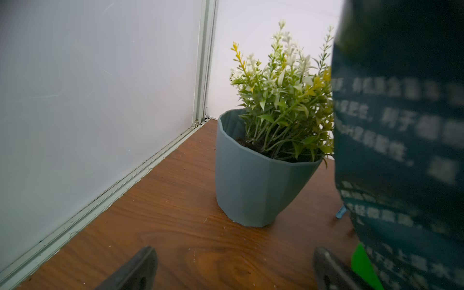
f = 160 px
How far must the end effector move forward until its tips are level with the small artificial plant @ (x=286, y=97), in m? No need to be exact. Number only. 0.09
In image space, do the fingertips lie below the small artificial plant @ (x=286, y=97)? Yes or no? yes
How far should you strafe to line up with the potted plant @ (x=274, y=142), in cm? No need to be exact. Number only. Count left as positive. -5
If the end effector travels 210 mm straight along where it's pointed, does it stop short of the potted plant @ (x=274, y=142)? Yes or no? no
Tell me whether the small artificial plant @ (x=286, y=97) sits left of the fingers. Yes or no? no
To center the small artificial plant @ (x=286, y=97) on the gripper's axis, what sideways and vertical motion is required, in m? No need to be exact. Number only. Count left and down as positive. [-0.05, -0.06]
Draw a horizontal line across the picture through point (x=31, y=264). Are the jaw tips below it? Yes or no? no
